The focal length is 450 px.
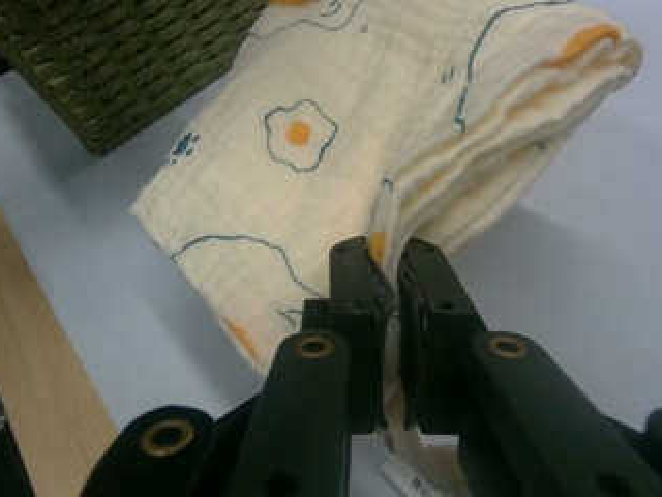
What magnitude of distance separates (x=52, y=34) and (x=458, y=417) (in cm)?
29.7

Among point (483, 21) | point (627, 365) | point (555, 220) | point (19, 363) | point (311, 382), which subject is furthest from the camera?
point (19, 363)

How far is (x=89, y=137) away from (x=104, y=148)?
12 mm

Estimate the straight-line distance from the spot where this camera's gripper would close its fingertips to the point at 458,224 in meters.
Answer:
0.03

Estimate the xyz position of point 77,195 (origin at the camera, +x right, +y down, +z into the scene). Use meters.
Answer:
(-0.167, -0.035, 0.299)

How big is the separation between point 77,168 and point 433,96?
0.28 meters

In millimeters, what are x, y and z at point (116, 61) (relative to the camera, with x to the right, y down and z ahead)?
(-135, -119, 287)

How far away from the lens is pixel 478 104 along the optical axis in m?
0.11

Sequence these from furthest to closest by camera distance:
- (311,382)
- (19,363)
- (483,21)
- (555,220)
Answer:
(19,363), (555,220), (483,21), (311,382)

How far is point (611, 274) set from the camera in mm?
187

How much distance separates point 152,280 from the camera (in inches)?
9.66

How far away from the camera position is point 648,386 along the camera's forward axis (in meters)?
0.16

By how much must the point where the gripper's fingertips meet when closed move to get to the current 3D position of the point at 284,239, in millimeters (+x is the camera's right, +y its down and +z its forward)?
(-25, -9, 19)

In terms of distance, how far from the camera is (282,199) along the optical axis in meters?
0.14

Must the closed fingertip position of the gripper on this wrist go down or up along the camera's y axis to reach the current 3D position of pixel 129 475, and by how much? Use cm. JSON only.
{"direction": "down", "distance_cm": 1.9}

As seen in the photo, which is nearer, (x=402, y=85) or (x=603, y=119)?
(x=402, y=85)

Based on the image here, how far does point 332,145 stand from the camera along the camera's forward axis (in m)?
0.14

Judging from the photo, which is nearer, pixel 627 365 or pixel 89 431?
pixel 627 365

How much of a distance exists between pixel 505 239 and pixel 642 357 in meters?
0.07

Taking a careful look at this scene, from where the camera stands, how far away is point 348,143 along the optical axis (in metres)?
0.14

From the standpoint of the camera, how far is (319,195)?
0.440ft

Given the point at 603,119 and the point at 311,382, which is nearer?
the point at 311,382

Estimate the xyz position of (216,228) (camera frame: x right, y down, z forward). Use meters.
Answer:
(-0.037, -0.006, 0.147)

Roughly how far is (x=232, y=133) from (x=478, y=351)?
0.13 m

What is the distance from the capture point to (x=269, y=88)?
0.17 metres

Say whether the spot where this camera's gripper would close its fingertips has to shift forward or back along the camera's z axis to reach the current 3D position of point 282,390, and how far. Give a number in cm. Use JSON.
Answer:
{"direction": "back", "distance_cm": 5.0}
